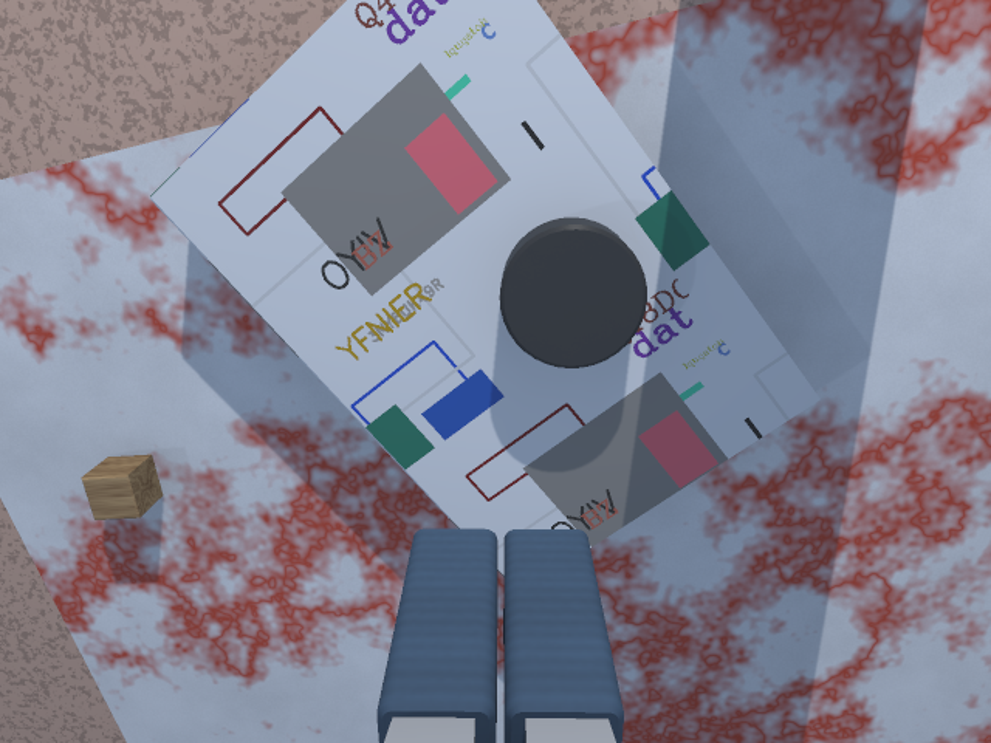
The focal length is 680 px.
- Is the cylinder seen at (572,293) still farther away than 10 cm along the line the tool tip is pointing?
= Yes
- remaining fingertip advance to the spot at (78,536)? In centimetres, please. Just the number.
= 19.8
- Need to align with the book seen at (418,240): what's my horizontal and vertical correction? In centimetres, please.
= left by 2.7 and up by 1.0
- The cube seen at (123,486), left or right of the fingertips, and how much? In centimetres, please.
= left by 15.3
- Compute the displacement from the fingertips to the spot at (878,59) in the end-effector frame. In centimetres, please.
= right by 12.8, up by 6.6 and forward by 19.1
